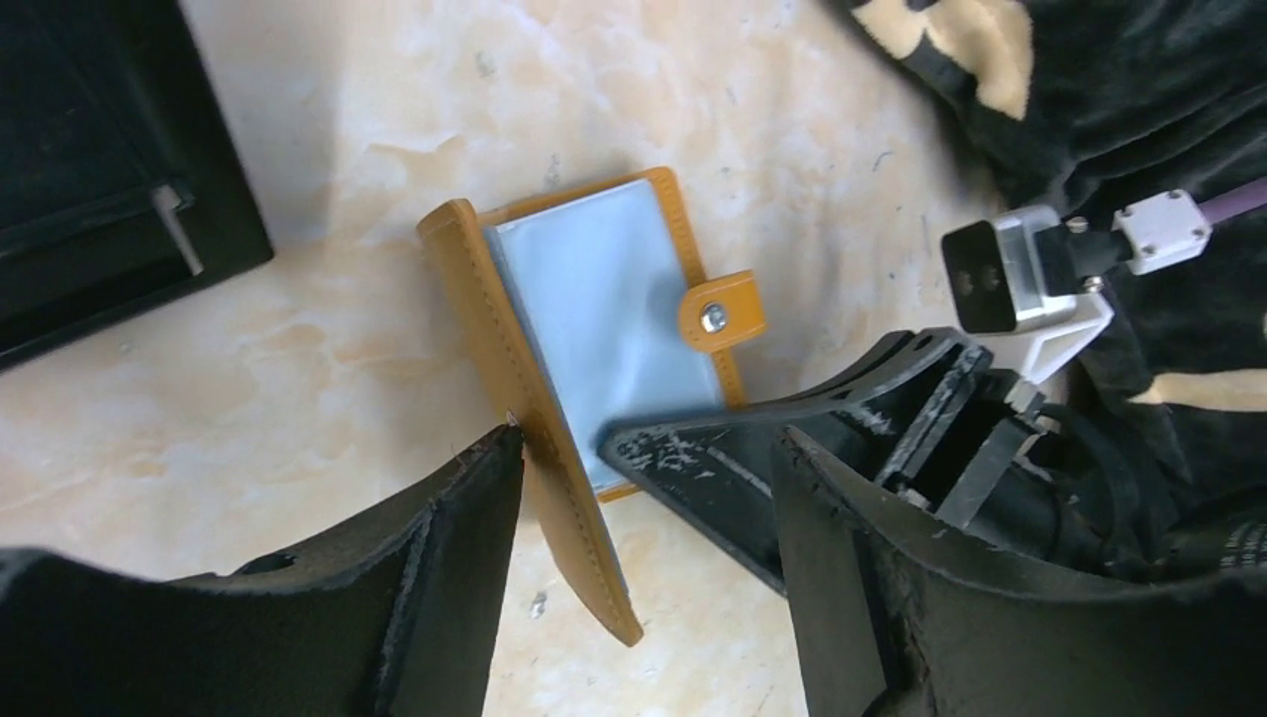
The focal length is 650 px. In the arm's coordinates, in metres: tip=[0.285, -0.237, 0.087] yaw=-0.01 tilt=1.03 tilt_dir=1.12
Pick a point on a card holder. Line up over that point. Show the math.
Card holder: pixel (604, 329)
Spot straight below the gripper: (510, 421)
Gap right in the picture ≈ 0.023 m
Gap up in the picture ≈ 0.029 m
Picture right, in the arm's axes = (cos(yaw), sin(yaw)) = (cos(-0.01), sin(-0.01)) = (1.000, -0.010)
Picture up, in the arm's axes = (-sin(yaw), cos(yaw)) = (0.010, 1.000)
Move = gap right × picture right + gap up × picture up = 0.023 × (1.000, -0.010) + 0.029 × (0.010, 1.000) = (0.023, 0.029) m
New position = tip + move = (0.285, -0.237) + (0.023, 0.029) = (0.308, -0.208) m
Length of the move = √(0.023² + 0.029²) = 0.037 m
Lined up to begin with (within 0.02 m)? 0.037 ≥ 0.02, so no
